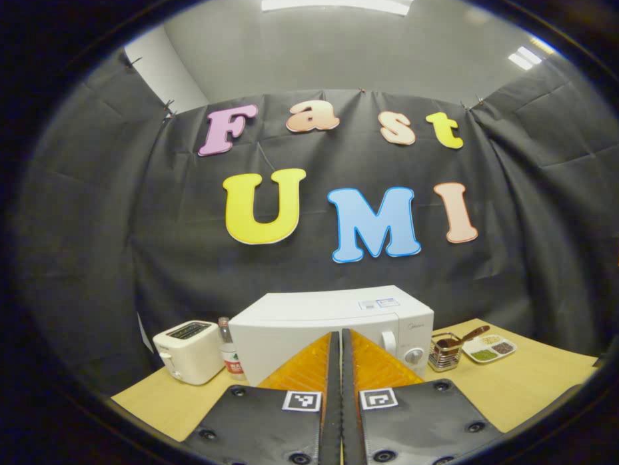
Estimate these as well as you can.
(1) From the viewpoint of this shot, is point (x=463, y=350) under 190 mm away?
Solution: No
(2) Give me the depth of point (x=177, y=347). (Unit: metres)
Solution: 0.398 m
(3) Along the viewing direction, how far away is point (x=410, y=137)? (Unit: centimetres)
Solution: 89.2 cm
